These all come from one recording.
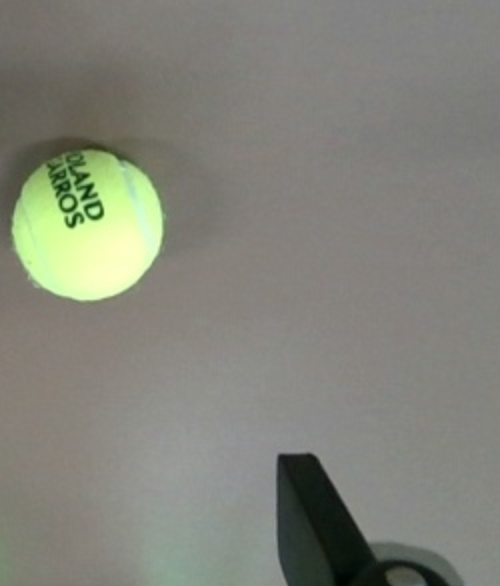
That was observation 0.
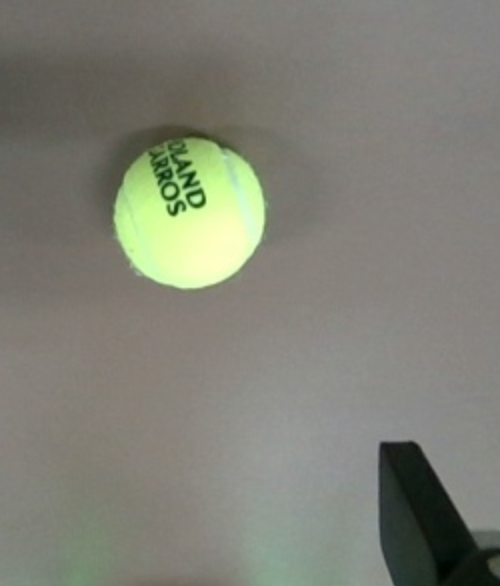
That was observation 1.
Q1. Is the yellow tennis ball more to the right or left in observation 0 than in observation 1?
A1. left

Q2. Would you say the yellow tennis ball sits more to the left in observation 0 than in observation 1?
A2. yes

